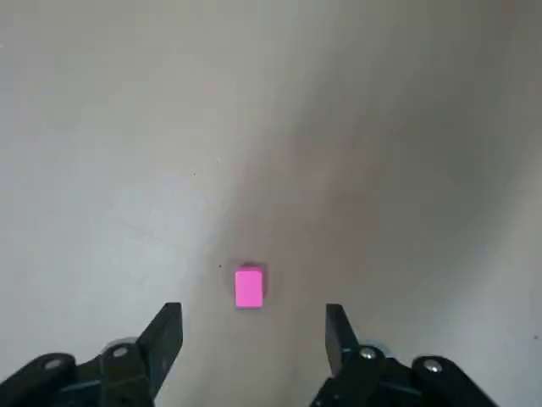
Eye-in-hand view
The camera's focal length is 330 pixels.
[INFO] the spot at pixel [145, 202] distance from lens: 28.9 centimeters
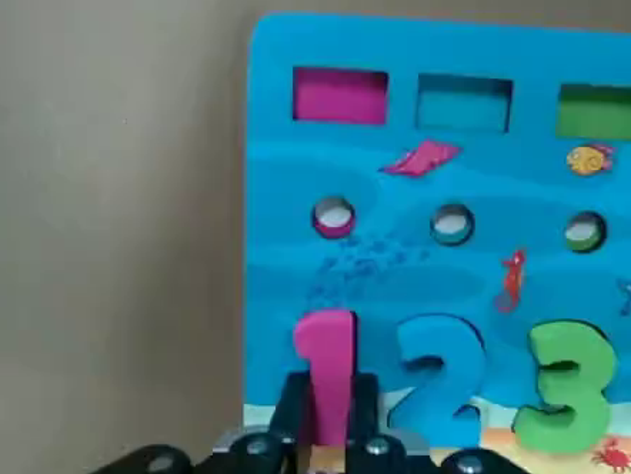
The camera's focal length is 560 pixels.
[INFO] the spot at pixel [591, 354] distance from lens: 14.7 centimeters
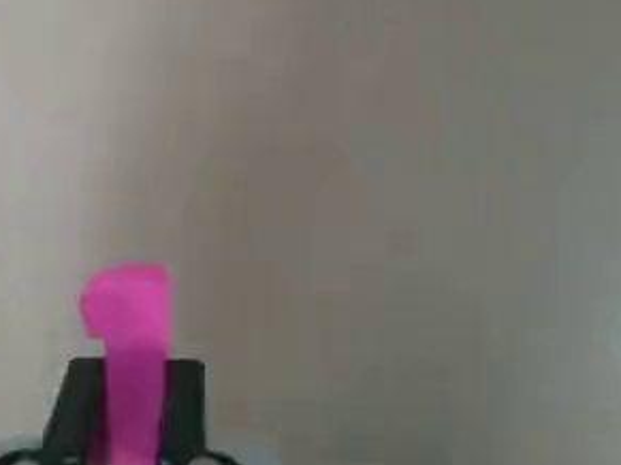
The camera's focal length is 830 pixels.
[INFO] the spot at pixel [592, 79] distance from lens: 37.2 centimeters
